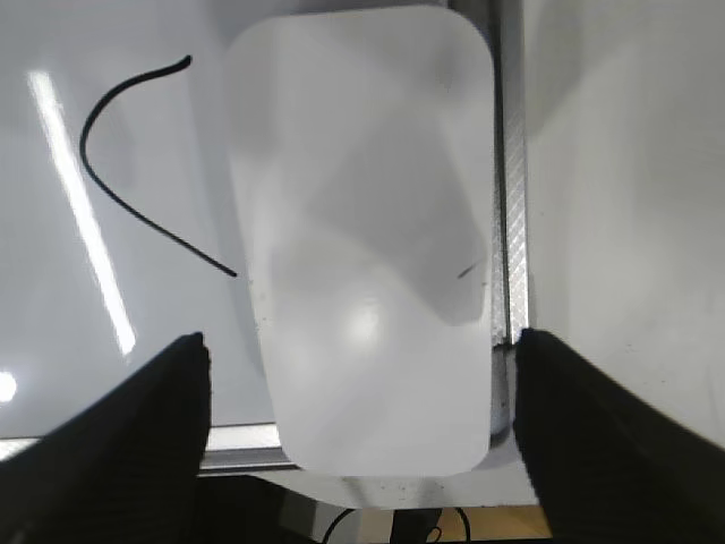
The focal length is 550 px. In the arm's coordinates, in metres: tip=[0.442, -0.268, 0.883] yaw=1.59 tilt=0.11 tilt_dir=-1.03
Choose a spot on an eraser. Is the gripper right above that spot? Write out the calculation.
Eraser: at (363, 227)
Going straight down, the gripper lands at: (365, 317)
Gap right in the picture ~ -0.002 m
Gap up in the picture ~ 0.024 m
Picture right, in the arm's axes = (cos(yaw), sin(yaw)) = (cos(1.59), sin(1.59)) = (-0.019, 1.000)
Picture up, in the arm's axes = (-sin(yaw), cos(yaw)) = (-1.000, -0.019)
Move = gap right * picture right + gap up * picture up = -0.002 * (-0.019, 1.000) + 0.024 * (-1.000, -0.019) = (-0.024, -0.002) m
New position = tip + move = (0.442, -0.268) + (-0.024, -0.002) = (0.418, -0.270) m
Length of the move = sqrt((-0.024)**2 + (-0.002)**2) = 0.024 m
Lined up (within 0.02 m)? 0.024 >= 0.02, so no
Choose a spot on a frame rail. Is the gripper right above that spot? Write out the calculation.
Frame rail: at (512, 227)
Going straight down, the gripper lands at: (365, 317)
Gap right in the picture ~ 0.040 m
Gap up in the picture ~ 0.011 m
Picture right, in the arm's axes = (cos(yaw), sin(yaw)) = (cos(1.59), sin(1.59)) = (-0.019, 1.000)
Picture up, in the arm's axes = (-sin(yaw), cos(yaw)) = (-1.000, -0.019)
Move = gap right * picture right + gap up * picture up = 0.040 * (-0.019, 1.000) + 0.011 * (-1.000, -0.019) = (-0.012, 0.040) m
New position = tip + move = (0.442, -0.268) + (-0.012, 0.040) = (0.430, -0.228) m
Length of the move = sqrt((-0.012)**2 + 0.040**2) = 0.042 m
Lined up (within 0.02 m)? 0.042 >= 0.02, so no
